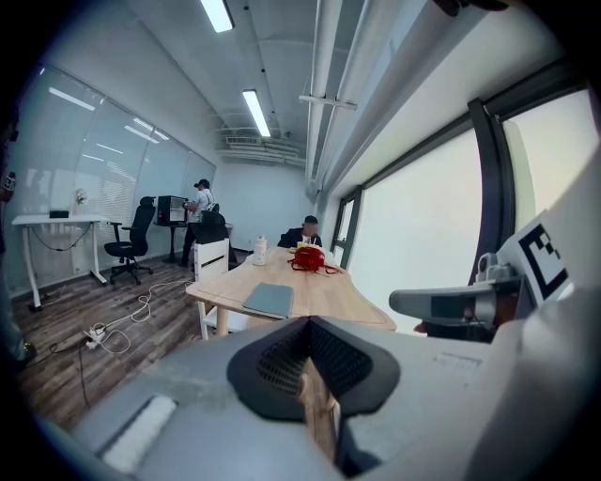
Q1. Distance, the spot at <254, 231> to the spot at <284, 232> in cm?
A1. 80.9 cm.

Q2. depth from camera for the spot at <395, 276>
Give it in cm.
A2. 96.1 cm.

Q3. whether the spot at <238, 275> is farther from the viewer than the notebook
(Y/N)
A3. Y.

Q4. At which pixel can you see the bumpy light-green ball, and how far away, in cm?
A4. Not found.

